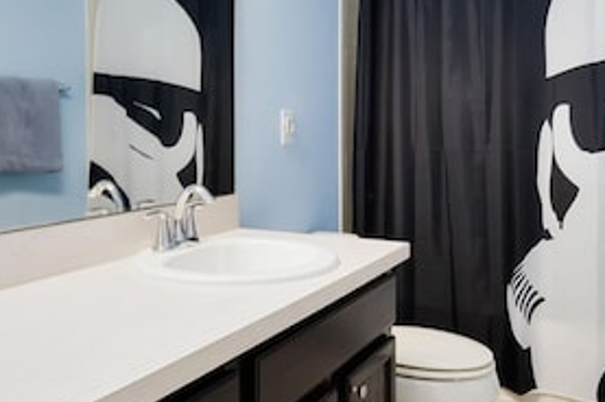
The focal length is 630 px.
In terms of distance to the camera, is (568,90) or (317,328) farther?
(568,90)

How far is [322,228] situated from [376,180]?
0.33 metres

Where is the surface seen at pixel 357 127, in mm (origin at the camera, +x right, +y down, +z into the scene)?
(218, -306, 2541)

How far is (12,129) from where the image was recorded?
4.06ft

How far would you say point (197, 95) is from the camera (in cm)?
173

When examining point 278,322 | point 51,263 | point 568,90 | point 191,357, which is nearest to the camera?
point 191,357

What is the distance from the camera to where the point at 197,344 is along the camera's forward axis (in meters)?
0.94

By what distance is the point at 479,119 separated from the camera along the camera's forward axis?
239 cm

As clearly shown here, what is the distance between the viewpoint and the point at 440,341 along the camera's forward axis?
2144mm

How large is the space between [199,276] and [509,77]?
5.12ft

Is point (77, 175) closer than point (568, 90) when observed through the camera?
Yes

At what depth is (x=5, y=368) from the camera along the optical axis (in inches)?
33.1

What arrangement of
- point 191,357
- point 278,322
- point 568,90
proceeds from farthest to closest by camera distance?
point 568,90 > point 278,322 > point 191,357

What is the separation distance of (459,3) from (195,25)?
1.17 m

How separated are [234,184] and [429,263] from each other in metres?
0.99

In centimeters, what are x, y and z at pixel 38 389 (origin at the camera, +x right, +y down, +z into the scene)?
(-32, 22, 77)

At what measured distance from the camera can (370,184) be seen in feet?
8.40

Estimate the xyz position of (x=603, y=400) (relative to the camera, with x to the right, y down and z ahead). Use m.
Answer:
(1.06, 0.69, 2.35)

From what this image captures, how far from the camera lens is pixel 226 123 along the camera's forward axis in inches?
71.0

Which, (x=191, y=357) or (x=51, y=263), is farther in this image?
(x=51, y=263)

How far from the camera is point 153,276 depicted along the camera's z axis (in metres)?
1.32

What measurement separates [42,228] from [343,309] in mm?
661

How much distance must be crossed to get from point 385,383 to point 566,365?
1.04 metres
